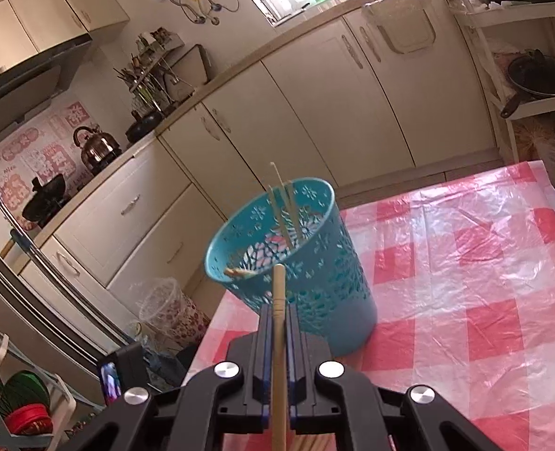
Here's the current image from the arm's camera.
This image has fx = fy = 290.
Query: Of pixel (x=494, y=154) and pixel (x=126, y=380), which has the smaller depth?
Result: pixel (x=126, y=380)
Query: Determine whether pixel (x=280, y=168) is positioned at a distance of less than 200cm from the camera.
Result: yep
Query: does the camera sit more than 10cm from pixel (x=421, y=380)
Result: yep
Query: Give me the direct distance from pixel (x=494, y=154) to pixel (x=126, y=380).
Result: 128.5cm
